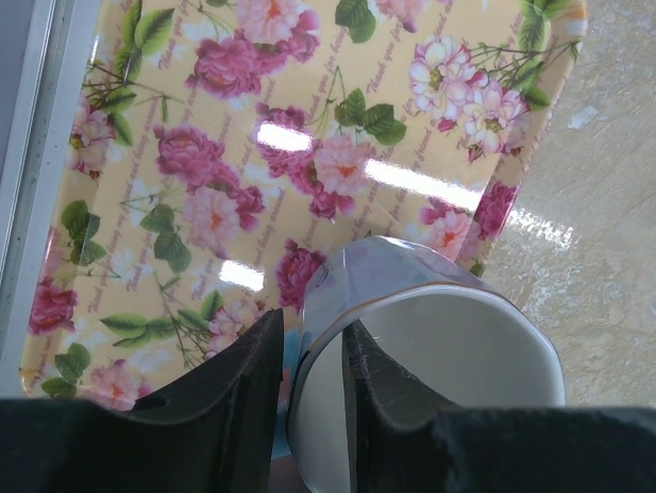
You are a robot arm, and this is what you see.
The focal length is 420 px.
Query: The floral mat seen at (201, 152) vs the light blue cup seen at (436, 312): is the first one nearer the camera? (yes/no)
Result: No.
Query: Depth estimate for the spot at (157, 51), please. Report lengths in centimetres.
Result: 20.3 centimetres.
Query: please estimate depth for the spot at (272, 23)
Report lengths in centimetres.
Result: 20.0 centimetres.
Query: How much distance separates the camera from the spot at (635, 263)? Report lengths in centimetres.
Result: 23.0 centimetres.
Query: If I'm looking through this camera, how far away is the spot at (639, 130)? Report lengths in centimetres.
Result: 21.6 centimetres.
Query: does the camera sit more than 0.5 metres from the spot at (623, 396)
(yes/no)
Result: No.
